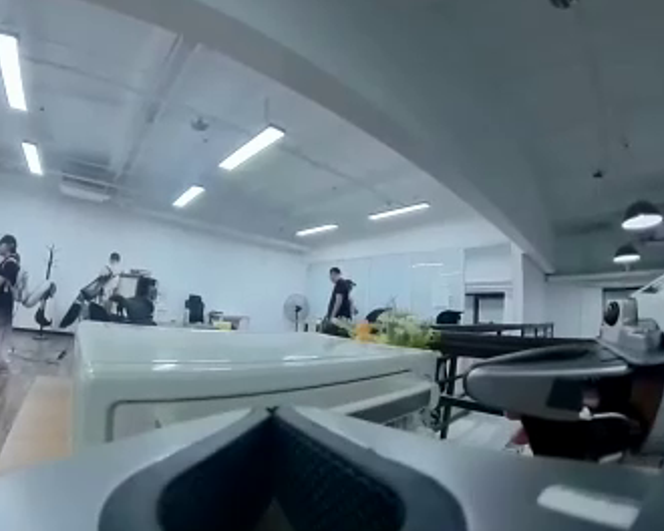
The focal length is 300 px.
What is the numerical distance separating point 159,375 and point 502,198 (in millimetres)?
3438

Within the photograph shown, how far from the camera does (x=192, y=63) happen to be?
8.413 feet

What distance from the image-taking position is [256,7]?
102.6 cm

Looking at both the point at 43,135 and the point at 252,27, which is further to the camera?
the point at 43,135

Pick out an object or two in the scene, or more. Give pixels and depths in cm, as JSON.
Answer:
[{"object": "oven", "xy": [220, 369], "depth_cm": 19.8}]

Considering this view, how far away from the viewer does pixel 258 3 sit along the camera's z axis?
3.390ft

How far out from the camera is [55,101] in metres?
2.545

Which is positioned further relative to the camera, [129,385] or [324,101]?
[324,101]

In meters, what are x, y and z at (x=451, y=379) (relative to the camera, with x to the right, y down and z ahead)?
(0.944, 0.870, 2.271)

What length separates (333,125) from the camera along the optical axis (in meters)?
3.777

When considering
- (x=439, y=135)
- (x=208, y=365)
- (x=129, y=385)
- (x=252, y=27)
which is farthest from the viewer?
(x=439, y=135)

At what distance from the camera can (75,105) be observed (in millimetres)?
2724

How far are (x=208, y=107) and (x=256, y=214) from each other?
255.6cm

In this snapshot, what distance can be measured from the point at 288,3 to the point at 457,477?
5.556ft

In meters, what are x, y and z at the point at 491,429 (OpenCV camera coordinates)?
(1.477, 1.448, 2.478)

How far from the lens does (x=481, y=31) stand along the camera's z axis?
212.8 centimetres

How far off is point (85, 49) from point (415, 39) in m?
3.058

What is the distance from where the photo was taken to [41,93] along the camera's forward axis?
232.8cm
